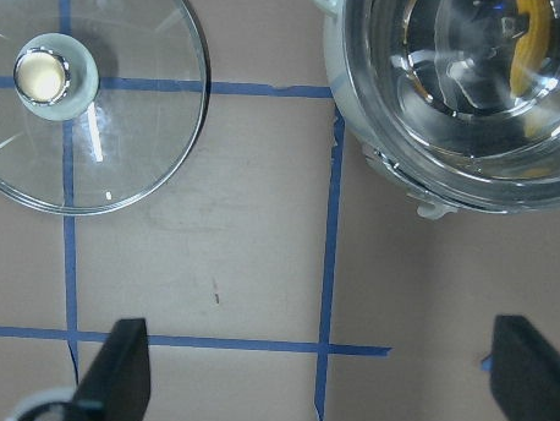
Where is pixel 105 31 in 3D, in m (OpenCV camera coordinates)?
(-0.149, -0.153, 0.483)

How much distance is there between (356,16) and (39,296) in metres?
0.386

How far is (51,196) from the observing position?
1.692 ft

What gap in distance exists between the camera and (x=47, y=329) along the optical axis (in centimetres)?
54.4

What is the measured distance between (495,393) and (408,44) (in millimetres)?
341

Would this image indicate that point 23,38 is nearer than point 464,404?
Yes

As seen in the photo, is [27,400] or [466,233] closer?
[466,233]

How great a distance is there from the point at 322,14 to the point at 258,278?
24.0 centimetres

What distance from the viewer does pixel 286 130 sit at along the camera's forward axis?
498mm

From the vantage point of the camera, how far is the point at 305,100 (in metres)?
0.492

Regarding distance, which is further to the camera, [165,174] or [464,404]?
[464,404]

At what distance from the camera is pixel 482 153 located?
0.434m

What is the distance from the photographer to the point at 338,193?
0.509m

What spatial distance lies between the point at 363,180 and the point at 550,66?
0.566 feet

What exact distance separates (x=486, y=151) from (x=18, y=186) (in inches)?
15.78

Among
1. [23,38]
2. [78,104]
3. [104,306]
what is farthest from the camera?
[104,306]

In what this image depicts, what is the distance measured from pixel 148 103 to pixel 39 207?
5.40 inches

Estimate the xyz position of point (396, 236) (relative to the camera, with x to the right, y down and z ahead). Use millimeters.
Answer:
(105, 24, 516)

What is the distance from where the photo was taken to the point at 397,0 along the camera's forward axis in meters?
0.413

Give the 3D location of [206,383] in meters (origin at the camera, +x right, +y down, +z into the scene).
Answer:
(-0.071, 0.165, 0.553)

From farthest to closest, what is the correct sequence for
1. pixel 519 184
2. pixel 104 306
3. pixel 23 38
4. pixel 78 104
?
pixel 104 306
pixel 23 38
pixel 78 104
pixel 519 184

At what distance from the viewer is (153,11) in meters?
0.478

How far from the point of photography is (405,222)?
51.3 centimetres
